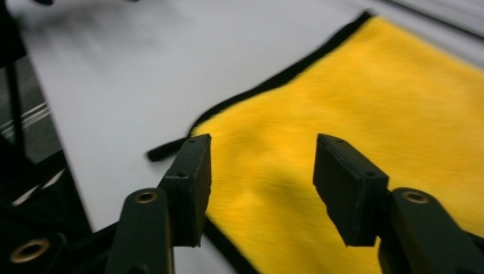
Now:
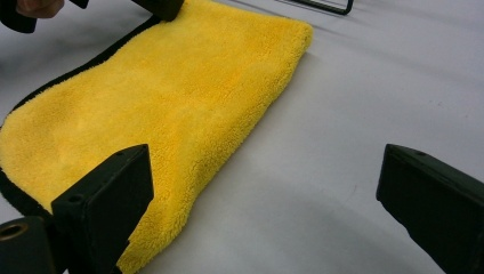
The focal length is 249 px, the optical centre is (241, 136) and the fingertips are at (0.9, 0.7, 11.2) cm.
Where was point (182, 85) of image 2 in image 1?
[391, 146]
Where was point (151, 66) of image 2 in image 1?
[347, 108]
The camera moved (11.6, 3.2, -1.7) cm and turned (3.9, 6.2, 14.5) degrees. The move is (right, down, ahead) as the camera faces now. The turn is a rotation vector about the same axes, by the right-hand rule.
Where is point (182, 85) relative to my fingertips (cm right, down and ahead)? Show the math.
Match in image 1: (391, 146)
Lens distortion: small
Corrected for the turn = (391, 146) rotated by (-3.9, -6.2, -14.5) degrees = (357, 129)
Parallax in x = 357 - 182 = 175 px
Pixels from centre = 357 - 241 = 116 px
Depth = (focal length * move right - pixels from centre * move ahead) / parallax = (249 * 11.6 - 116 * (-1.7)) / 175 = (2888.4 - (-197.2)) / 175 = 3085.6 / 175 = 17.6 cm
Right of the camera = (x - centre x) * depth / focal length = (182 - 241) * 17.6 / 249 = -4.2 cm
Down from the camera = (y - centre y) * depth / focal length = (85 - 136) * 17.6 / 249 = -3.6 cm
From the fingertips = (right, down, depth) - fingertips = (-4.2, -3.6, 17.6) - (0.9, 0.7, 11.2) = (-5.1, -4.3, 6.4) cm
Would closing now pinch that exact spot? no
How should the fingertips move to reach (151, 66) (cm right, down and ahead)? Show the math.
Match in image 1: (347, 108)
Lens distortion: small
Corrected for the turn = (347, 108) rotated by (-3.9, -6.2, -14.5) degrees = (308, 104)
Parallax in x = 308 - 151 = 157 px
Pixels from centre = 308 - 241 = 67 px
Depth = (focal length * move right - pixels from centre * move ahead) / parallax = (249 * 11.6 - 67 * (-1.7)) / 157 = (2888.4 - (-113.9)) / 157 = 3002.3 / 157 = 19.1 cm
Right of the camera = (x - centre x) * depth / focal length = (151 - 241) * 19.1 / 249 = -6.9 cm
Down from the camera = (y - centre y) * depth / focal length = (66 - 136) * 19.1 / 249 = -5.4 cm
From the fingertips = (right, down, depth) - fingertips = (-6.9, -5.4, 19.1) - (0.9, 0.7, 11.2) = (-7.8, -6.1, 7.9) cm
Would closing now pinch that exact spot? no
